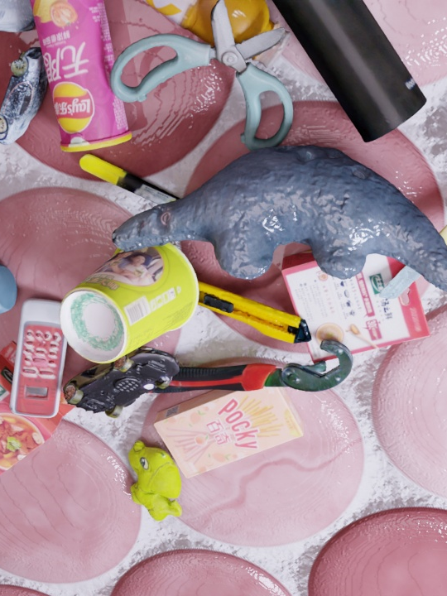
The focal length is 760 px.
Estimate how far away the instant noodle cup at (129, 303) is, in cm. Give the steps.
Edges: (63, 333), (193, 267)
Physical span across the line of sight: about 14.9 cm
Span in the image = sqrt((193 - 63)^2 + (333 - 267)^2) = 146 px
Depth = focal length * physical span / span in the image = 760 * 14.9 / 146 = 77.6 cm
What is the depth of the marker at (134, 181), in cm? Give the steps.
Edges: (79, 159), (170, 202)
Physical span across the line of sight: about 10.5 cm
Span in the image = sqrt((170 - 79)^2 + (202 - 159)^2) = 101 px
Depth = focal length * physical span / span in the image = 760 * 10.5 / 101 = 79.0 cm
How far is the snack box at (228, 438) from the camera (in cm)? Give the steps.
Edges: (167, 448), (290, 403)
Physical span across the line of sight: about 15.3 cm
Span in the image = sqrt((290 - 167)^2 + (448 - 403)^2) = 131 px
Depth = focal length * physical span / span in the image = 760 * 15.3 / 131 = 88.8 cm
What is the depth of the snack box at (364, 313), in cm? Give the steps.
Edges: (298, 315), (416, 284)
Physical span across the line of sight: about 12.7 cm
Span in the image = sqrt((416 - 298)^2 + (315 - 284)^2) = 122 px
Depth = focal length * physical span / span in the image = 760 * 12.7 / 122 = 79.1 cm
